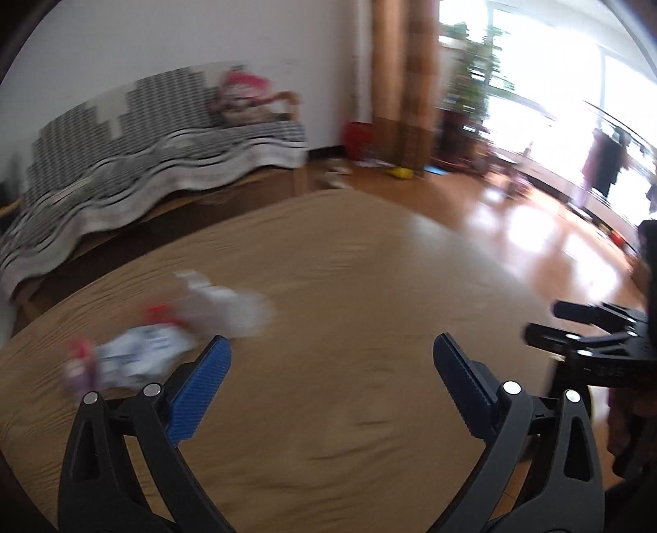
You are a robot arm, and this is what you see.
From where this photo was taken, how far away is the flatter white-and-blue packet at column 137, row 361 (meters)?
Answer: 0.16 meters
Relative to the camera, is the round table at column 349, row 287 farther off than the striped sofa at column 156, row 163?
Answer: no
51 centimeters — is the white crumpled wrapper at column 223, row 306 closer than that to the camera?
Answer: yes
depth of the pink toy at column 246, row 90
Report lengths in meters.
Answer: 1.12 meters
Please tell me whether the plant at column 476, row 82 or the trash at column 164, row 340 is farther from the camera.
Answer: the plant
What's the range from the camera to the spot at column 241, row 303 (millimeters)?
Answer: 236 millimeters
